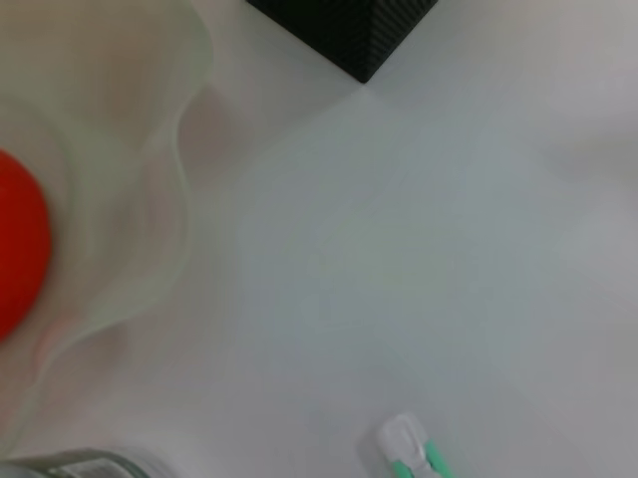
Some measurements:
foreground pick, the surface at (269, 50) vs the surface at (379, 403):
the surface at (379, 403)
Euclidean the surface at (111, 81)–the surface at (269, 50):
0.065 meters
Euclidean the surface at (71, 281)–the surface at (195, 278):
0.045 meters
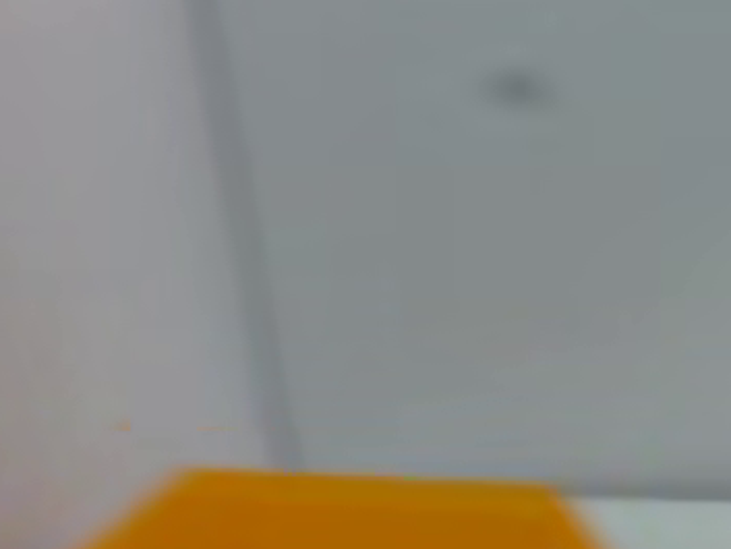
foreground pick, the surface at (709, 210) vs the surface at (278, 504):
the surface at (278, 504)
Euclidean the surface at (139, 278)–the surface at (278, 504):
0.236 meters
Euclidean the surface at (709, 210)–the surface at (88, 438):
0.385 meters
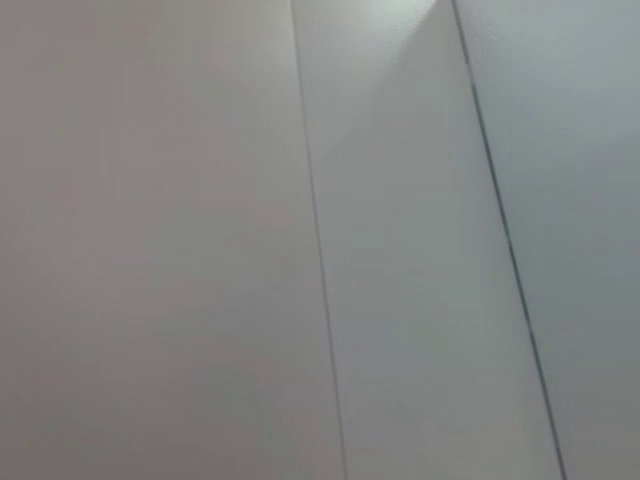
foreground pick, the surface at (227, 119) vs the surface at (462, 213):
the surface at (227, 119)
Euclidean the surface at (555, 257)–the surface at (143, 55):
0.636 meters
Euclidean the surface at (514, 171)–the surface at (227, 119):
0.517 meters
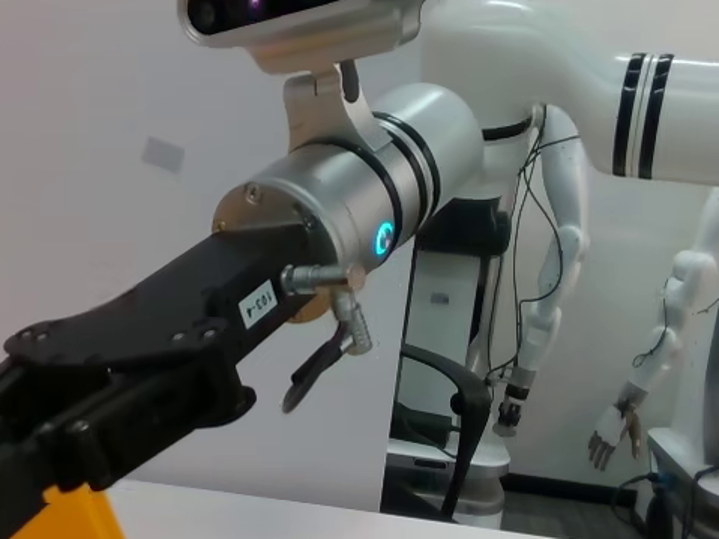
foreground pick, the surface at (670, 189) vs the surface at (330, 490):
the surface at (330, 490)
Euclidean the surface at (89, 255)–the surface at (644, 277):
2.271 meters
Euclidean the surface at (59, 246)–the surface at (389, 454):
1.725 meters
